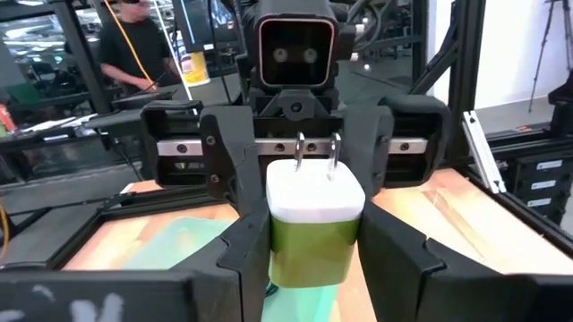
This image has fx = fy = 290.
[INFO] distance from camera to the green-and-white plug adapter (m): 0.093
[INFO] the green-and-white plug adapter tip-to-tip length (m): 0.047
